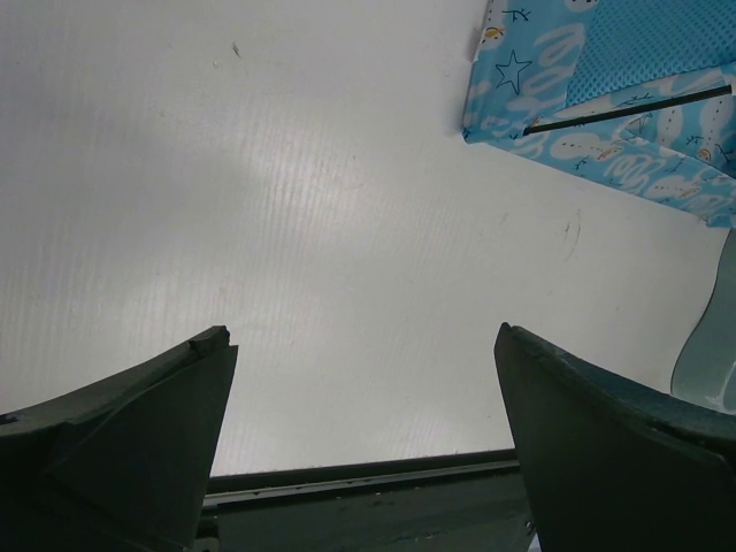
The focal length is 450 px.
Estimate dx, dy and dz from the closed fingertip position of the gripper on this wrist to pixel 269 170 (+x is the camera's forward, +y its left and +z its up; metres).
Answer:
(0.111, 0.057, 0.082)

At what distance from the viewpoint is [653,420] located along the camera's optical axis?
0.237 feet

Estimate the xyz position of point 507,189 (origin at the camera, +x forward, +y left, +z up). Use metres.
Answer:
(0.349, -0.106, 0.073)

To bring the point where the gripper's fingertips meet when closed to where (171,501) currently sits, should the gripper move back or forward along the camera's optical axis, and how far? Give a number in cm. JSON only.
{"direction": "back", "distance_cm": 4.8}

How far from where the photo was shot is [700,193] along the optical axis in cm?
41.5

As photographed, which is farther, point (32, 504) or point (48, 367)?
point (48, 367)

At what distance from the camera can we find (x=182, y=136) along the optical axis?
234 millimetres

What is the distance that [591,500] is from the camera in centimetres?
8.7

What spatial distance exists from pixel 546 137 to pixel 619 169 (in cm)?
9.6

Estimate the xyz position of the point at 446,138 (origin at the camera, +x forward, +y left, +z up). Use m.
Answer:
(0.307, -0.052, 0.099)

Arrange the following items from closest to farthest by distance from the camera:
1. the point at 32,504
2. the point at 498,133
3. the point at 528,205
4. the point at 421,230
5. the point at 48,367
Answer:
the point at 32,504, the point at 48,367, the point at 498,133, the point at 421,230, the point at 528,205

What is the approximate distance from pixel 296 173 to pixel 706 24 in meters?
0.223

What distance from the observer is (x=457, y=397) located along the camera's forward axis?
1.327ft

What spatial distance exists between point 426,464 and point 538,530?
321mm

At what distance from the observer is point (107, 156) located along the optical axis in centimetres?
22.1

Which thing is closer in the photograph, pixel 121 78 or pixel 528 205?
pixel 121 78

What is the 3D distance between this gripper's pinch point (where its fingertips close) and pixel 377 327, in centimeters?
18.7

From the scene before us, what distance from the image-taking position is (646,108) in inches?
8.94

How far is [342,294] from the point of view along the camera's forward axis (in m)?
0.311

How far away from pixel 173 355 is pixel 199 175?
15.8cm

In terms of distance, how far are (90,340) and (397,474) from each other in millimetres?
278

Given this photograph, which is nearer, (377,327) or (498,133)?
(498,133)

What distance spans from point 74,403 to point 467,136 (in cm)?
27.7

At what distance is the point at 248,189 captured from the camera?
25.9cm

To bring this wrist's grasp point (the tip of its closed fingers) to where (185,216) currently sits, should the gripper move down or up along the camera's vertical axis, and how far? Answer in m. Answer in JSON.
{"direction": "up", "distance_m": 0.054}

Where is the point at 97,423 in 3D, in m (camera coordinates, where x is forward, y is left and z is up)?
(0.074, 0.045, -0.023)

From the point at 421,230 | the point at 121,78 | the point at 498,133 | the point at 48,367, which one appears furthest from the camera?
the point at 421,230
